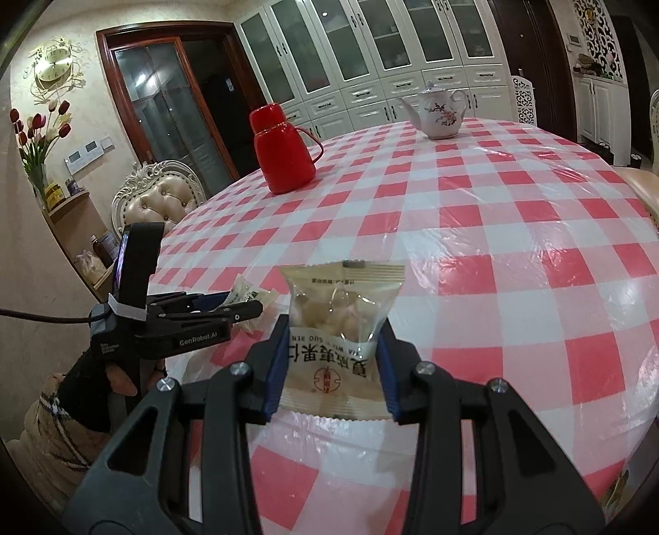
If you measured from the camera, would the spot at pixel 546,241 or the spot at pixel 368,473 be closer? the spot at pixel 368,473
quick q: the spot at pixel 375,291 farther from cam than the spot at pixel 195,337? nope
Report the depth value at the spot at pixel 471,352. around 16.0 cm
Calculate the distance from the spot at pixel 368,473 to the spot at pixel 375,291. around 12.2 cm
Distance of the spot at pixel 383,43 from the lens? around 156.5 cm
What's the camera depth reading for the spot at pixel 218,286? around 37.2 cm
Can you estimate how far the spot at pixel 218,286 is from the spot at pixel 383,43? around 231.6 cm
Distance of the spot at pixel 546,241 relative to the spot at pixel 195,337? around 35.0 cm
